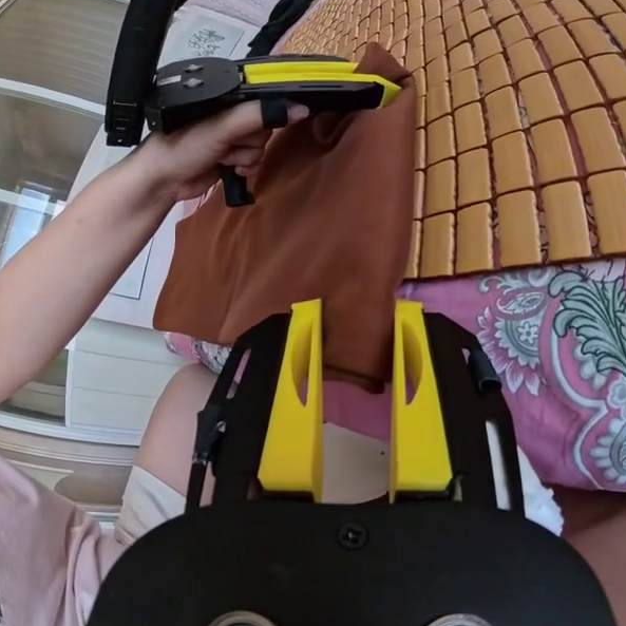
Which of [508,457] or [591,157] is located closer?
[508,457]

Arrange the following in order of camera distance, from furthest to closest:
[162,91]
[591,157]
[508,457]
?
1. [162,91]
2. [591,157]
3. [508,457]

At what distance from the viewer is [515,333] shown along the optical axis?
114 mm

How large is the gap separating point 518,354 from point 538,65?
173mm

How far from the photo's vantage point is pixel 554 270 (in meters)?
0.102

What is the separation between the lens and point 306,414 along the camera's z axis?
0.074 metres

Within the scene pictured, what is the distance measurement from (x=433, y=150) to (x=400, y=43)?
18.3 cm

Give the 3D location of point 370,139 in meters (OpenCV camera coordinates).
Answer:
(0.035, -0.116, 0.175)

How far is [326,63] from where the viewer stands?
0.588ft

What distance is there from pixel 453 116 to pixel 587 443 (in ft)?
0.688

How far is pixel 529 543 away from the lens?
3.5 centimetres

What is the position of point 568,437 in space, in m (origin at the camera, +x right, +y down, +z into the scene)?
(0.110, 0.057, 0.091)

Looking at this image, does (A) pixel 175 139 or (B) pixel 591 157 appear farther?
(A) pixel 175 139

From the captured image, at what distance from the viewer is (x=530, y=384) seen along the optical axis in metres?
0.106

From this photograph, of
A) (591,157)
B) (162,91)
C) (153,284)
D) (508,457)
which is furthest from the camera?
(153,284)

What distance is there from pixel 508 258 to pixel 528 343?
42mm

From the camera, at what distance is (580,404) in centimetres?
8.7

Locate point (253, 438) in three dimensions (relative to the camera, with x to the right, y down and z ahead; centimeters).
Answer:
(-1.5, 3.1, 7.0)

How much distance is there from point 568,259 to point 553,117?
0.269 feet

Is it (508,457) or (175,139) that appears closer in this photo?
(508,457)

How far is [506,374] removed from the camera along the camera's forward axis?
117 mm

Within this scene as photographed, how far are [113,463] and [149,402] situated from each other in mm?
427

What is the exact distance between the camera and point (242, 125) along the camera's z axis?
16.5 cm
